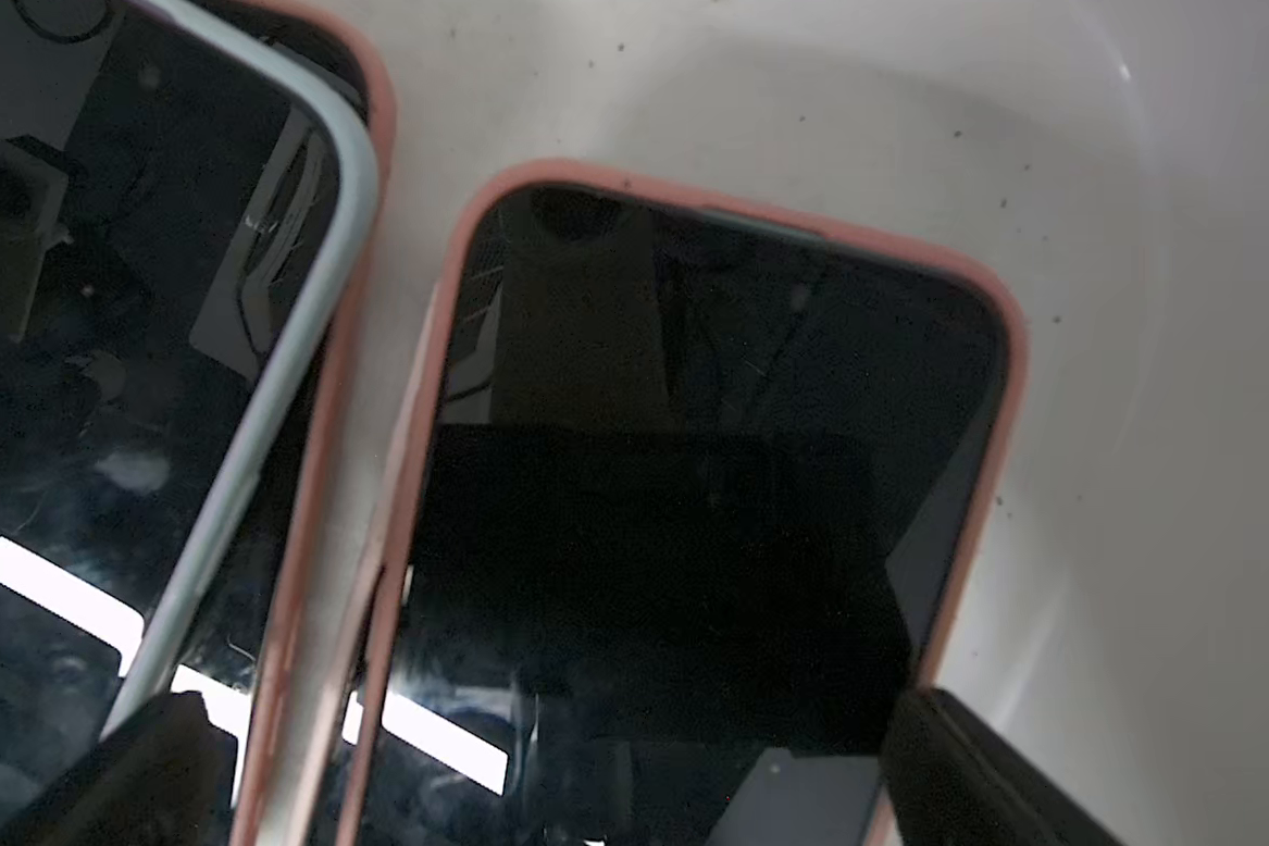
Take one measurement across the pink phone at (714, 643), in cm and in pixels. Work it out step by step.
Real span ≈ 7.1 cm
Edges: (379, 562), (905, 689)
Apparent span = sqrt((905 - 379)^2 + (689 - 562)^2) = 541 px
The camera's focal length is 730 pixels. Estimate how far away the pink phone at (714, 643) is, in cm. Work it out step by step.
Distance from the camera = focal length * real span / apparent span = 730 * 7.1 / 541 = 9.6 cm
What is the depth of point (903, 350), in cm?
9.3
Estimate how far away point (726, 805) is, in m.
0.10
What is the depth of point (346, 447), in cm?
13.1
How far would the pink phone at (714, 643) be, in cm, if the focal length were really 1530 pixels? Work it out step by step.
Distance from the camera = focal length * real span / apparent span = 1530 * 7.1 / 541 = 20.1 cm
